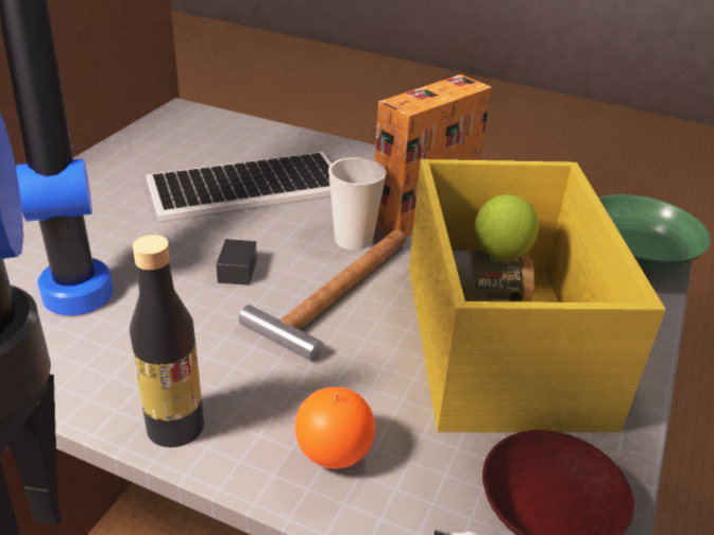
Which of these two is further from the camera: the box at pixel (236,261), the bowl at pixel (657,230)?
Answer: the bowl
Which of these two is further from the camera: point (614,262), the hammer at pixel (318,303)?
Answer: the hammer at pixel (318,303)
Which of these two is further from the camera: point (24,312), point (357,152)?
Answer: point (357,152)
